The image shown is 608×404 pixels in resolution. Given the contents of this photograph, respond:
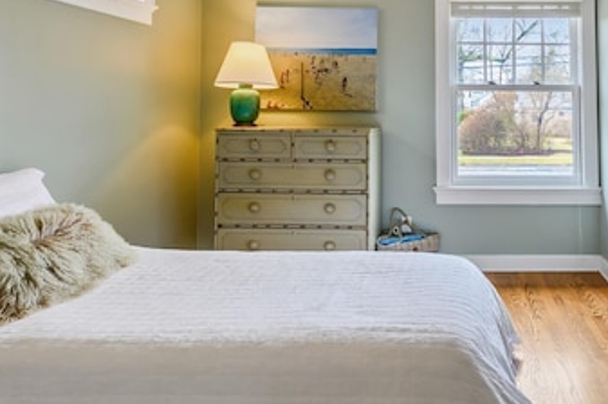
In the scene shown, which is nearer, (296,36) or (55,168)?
(55,168)

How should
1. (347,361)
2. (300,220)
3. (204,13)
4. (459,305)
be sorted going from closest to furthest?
(347,361) < (459,305) < (300,220) < (204,13)

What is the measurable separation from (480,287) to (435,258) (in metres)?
0.25

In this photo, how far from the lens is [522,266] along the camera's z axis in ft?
11.1

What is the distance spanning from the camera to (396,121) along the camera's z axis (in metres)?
3.45

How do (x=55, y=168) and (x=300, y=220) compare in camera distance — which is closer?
(x=55, y=168)

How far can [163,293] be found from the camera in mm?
1601

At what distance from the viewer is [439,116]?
3.38 m

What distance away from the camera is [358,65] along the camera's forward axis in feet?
11.2

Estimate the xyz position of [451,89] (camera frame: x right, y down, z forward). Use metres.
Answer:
(1.10, -0.83, 3.37)

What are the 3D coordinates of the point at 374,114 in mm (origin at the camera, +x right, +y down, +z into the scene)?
(539, -651, 3472)

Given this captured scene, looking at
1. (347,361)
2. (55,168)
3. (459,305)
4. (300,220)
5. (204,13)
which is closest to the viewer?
(347,361)

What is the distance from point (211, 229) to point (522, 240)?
7.59 feet

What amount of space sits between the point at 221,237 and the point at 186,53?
133cm

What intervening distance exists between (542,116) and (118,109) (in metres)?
2.80

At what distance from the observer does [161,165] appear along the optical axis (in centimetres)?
330

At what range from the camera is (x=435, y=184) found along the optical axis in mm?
3435

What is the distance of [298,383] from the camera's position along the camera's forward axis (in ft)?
3.76

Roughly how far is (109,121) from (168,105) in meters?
0.58

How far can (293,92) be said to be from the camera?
3.51m

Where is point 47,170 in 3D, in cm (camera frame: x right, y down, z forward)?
(-116, -16, 247)

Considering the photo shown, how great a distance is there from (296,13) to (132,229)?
1827 mm

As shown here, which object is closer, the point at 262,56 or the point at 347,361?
the point at 347,361
